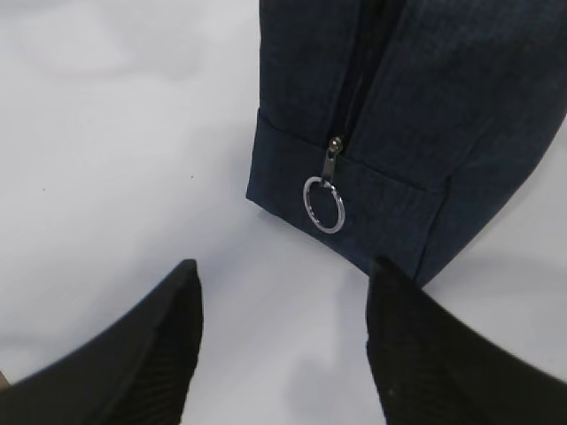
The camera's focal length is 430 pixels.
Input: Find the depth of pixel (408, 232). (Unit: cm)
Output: 21.1
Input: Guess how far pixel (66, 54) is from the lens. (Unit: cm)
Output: 43.9
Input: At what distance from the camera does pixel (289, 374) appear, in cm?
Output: 23.2
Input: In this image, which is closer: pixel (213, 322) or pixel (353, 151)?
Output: pixel (353, 151)
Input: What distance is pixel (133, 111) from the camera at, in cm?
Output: 37.6
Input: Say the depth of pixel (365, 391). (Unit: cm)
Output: 22.6
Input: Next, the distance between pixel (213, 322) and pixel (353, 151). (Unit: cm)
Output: 13.0
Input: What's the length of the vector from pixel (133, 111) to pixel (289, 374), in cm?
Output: 25.8
